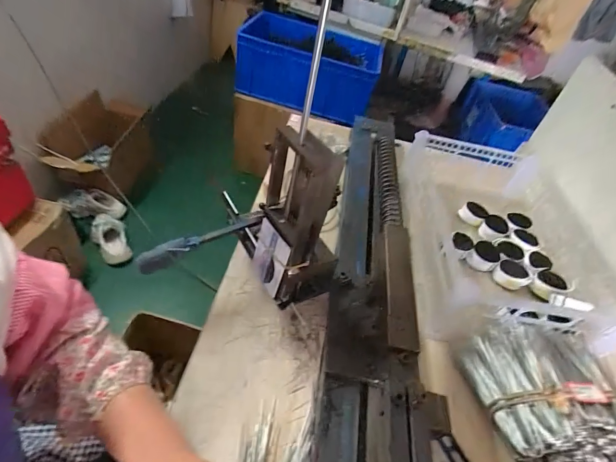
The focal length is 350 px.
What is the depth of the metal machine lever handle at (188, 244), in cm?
45.2
